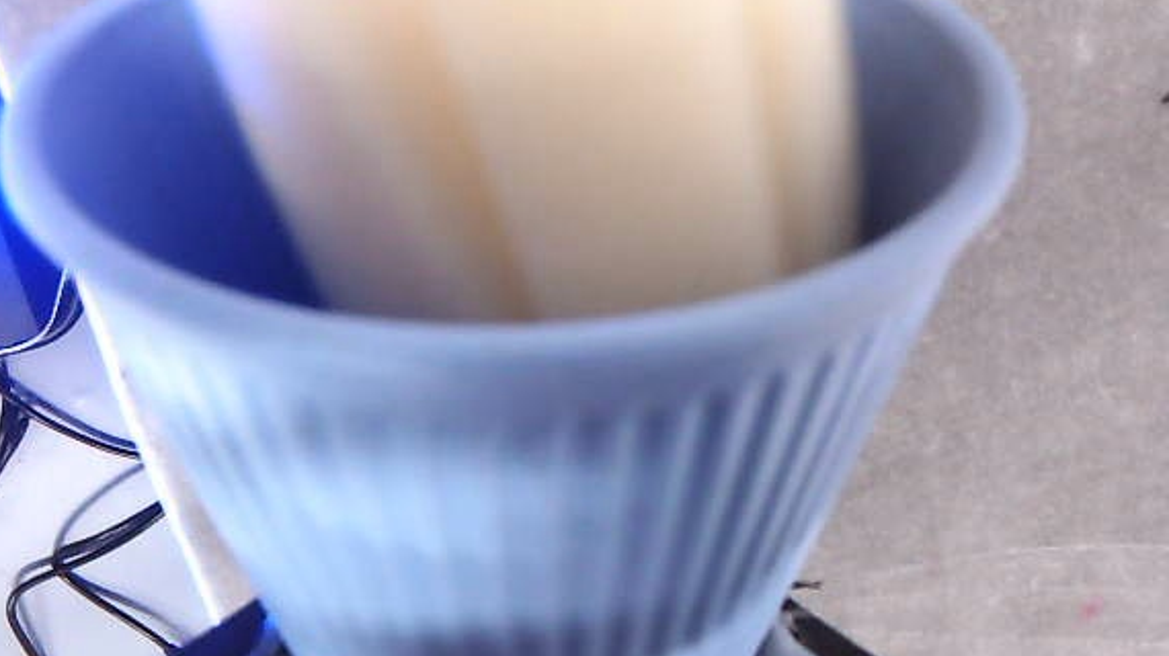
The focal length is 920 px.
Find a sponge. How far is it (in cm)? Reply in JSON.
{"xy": [534, 107], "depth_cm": 10.4}
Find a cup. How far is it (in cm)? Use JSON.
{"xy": [513, 536], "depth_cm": 7.5}
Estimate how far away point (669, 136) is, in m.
0.104
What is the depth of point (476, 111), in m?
0.104
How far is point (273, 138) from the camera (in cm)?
10.3
